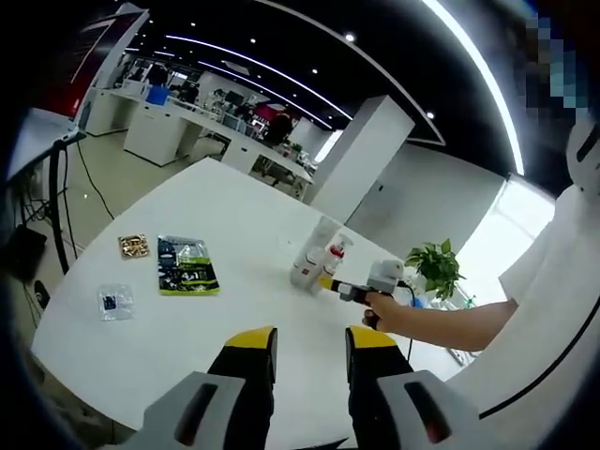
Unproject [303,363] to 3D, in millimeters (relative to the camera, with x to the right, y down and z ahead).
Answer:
(-10, 228, 310)

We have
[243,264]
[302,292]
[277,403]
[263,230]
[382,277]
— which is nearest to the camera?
[277,403]

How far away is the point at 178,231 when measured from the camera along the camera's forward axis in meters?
0.395

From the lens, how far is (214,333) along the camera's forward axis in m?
0.264

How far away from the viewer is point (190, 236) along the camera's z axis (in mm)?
408

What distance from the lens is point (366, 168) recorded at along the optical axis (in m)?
2.771

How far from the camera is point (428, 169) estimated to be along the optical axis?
2.802 meters

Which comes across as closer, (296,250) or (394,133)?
(296,250)

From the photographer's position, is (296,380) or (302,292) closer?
(296,380)

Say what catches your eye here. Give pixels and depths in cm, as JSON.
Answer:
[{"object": "green packet", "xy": [185, 265], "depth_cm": 33.1}]

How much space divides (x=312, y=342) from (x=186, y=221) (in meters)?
0.417

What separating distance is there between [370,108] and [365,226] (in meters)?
2.125

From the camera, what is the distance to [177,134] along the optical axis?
190.9 centimetres

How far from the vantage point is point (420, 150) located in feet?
10.077

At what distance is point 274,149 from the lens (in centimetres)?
339.2

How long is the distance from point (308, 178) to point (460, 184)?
2.271 m

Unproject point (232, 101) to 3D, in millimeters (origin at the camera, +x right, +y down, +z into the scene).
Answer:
(-2131, -3826, 4288)

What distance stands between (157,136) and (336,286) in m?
2.703
